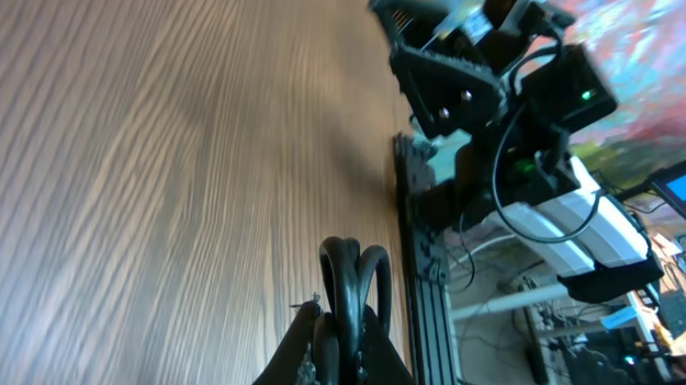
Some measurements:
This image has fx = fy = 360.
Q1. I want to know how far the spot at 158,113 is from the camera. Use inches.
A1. The z-distance from the camera to the spot at 158,113 is 14.1 in.

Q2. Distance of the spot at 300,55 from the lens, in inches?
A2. The picture puts the spot at 300,55 at a depth of 21.4 in.

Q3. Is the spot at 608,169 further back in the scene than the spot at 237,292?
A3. Yes.

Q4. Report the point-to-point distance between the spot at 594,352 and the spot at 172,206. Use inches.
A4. The segment joining the spot at 594,352 and the spot at 172,206 has a length of 109.7 in.

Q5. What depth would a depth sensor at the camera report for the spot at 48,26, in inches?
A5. Measured from the camera, the spot at 48,26 is 12.8 in away.

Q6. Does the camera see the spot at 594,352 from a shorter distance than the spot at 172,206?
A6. No.

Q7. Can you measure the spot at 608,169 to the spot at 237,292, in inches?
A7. The spot at 608,169 and the spot at 237,292 sit about 60.1 in from each other.

